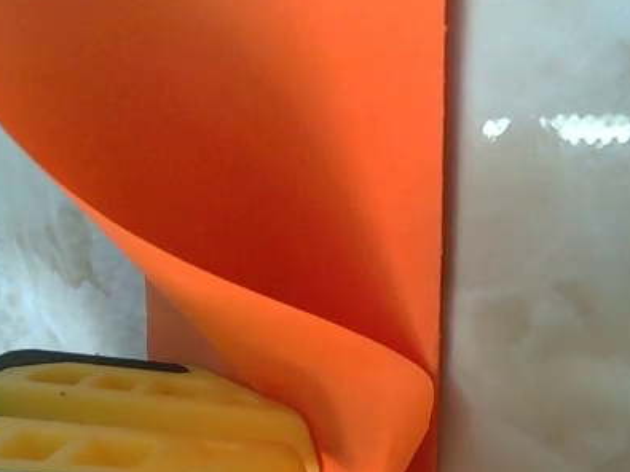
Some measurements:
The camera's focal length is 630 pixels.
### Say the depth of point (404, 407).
9.0 cm.

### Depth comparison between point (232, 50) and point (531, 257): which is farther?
Point (232, 50).

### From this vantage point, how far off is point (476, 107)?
7.6 cm.

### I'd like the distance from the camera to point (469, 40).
7.5 cm.

